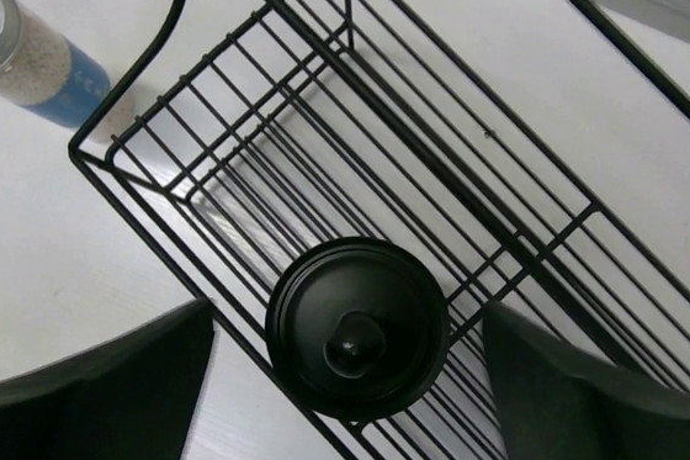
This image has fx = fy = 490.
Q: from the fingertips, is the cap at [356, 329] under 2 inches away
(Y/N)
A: Y
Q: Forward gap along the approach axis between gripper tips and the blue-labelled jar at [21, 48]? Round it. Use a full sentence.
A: Along where the gripper points, the separation between its tips and the blue-labelled jar at [21, 48] is 20 centimeters.
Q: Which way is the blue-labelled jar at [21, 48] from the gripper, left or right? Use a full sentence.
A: In the photo, the blue-labelled jar at [21, 48] is found to the left of the gripper.
